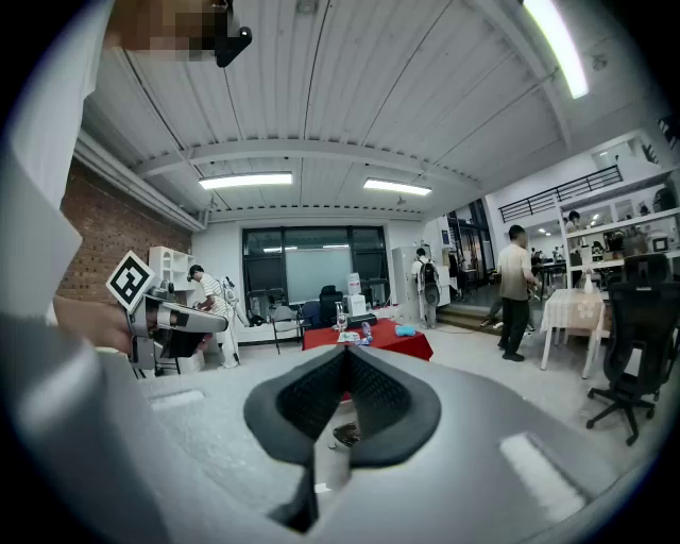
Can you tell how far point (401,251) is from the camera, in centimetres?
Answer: approx. 357.3 centimetres
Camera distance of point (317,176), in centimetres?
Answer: approx. 239.6 centimetres
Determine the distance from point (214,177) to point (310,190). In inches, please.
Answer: approx. 65.2 inches
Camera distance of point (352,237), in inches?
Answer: approx. 162.1 inches
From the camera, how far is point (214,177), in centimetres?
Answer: approx. 149.4 centimetres
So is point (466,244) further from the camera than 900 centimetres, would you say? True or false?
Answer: false
